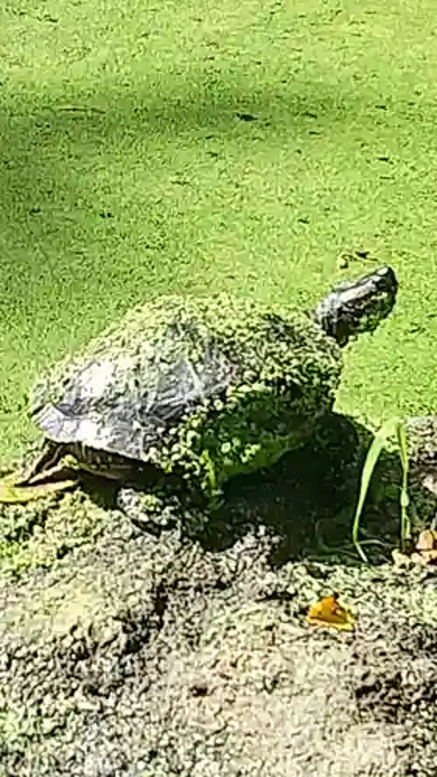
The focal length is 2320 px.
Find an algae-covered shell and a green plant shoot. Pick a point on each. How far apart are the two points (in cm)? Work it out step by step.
Algae-covered shell: pixel (193, 387), depth ≈ 152.1 cm
Green plant shoot: pixel (367, 473), depth ≈ 149.1 cm
Gap across the image ≈ 12.5 cm
Depth gap = 152.1 - 149.1 = 3.0 cm
Distance = √(gap across the image² + depth gap²) = √(12.5² + 3.0²) = 12.9 cm
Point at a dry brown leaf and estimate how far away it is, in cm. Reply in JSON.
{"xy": [330, 614], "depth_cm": 147.3}
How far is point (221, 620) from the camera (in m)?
1.473
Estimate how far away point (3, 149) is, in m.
2.219
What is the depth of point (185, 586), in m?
1.499
